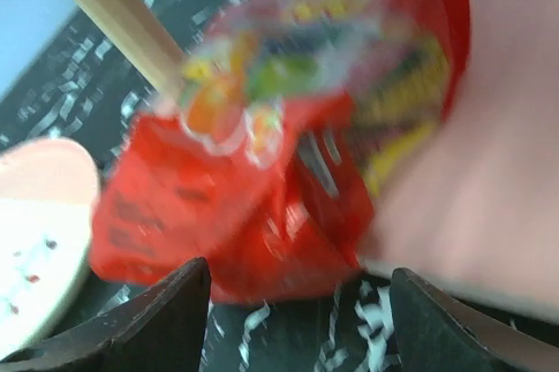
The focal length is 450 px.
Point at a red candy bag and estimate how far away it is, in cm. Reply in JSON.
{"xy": [319, 82], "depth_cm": 15.8}
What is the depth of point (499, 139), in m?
0.197
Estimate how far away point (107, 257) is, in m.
0.187
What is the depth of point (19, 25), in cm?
53.2
